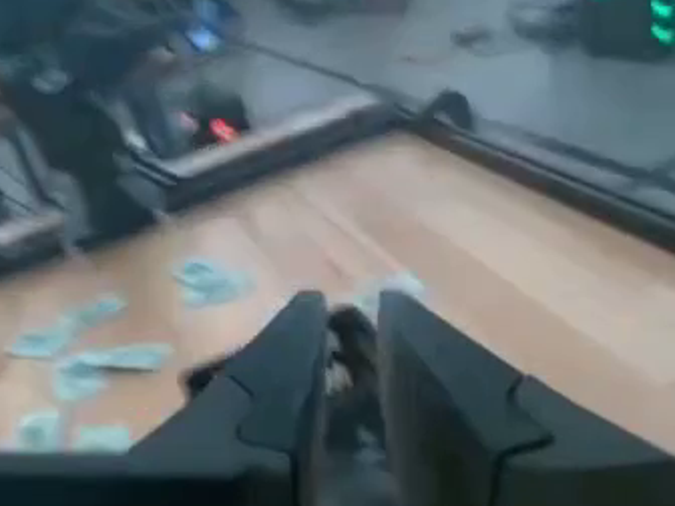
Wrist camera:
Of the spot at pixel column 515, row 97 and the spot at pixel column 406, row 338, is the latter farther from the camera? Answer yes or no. No
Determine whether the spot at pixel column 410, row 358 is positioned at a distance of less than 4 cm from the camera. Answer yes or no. No
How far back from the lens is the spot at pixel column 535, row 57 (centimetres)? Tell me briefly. Roughly 337.6 cm.
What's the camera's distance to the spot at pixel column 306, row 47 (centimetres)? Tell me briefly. Close to 372.9 cm.
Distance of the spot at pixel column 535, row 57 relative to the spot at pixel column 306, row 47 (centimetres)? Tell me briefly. Looks like 126.6 cm.
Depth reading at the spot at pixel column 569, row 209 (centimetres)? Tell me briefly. 54.3 cm.
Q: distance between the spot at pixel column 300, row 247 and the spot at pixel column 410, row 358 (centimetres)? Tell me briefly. roughly 51.3 cm
